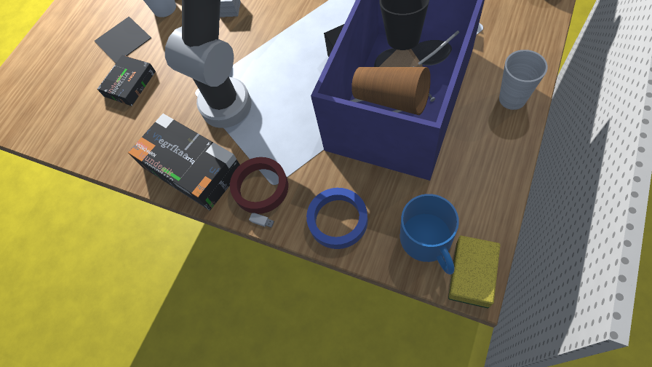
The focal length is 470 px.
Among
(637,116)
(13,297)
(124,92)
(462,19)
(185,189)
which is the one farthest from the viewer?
(13,297)

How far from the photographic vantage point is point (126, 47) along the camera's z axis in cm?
103.7

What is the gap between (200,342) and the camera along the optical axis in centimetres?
136.3

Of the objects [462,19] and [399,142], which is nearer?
[399,142]

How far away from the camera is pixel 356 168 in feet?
2.76

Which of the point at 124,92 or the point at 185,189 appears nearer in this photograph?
the point at 185,189

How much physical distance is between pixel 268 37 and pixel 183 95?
8.67 inches

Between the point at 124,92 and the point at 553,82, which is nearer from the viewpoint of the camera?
the point at 553,82

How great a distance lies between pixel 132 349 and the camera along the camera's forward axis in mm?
1377

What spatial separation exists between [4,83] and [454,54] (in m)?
0.98

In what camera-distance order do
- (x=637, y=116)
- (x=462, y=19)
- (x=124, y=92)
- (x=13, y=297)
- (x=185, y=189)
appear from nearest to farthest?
(x=637, y=116)
(x=185, y=189)
(x=462, y=19)
(x=124, y=92)
(x=13, y=297)

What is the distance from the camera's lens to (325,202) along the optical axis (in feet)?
2.67

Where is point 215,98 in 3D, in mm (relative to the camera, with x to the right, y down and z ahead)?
(-204, -156, 859)

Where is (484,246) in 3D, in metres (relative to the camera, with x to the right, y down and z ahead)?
(0.243, 0.097, 0.717)

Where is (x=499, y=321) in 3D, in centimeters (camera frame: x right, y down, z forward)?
(45.6, 36.3, 122.7)

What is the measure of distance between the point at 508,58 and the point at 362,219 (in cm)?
36.8

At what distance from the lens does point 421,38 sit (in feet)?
3.06

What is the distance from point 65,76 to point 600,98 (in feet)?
3.63

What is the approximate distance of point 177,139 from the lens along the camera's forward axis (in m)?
0.84

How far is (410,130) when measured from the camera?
695mm

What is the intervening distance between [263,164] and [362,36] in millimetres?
296

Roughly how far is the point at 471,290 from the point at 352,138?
30.4cm

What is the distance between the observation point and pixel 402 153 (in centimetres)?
76.4
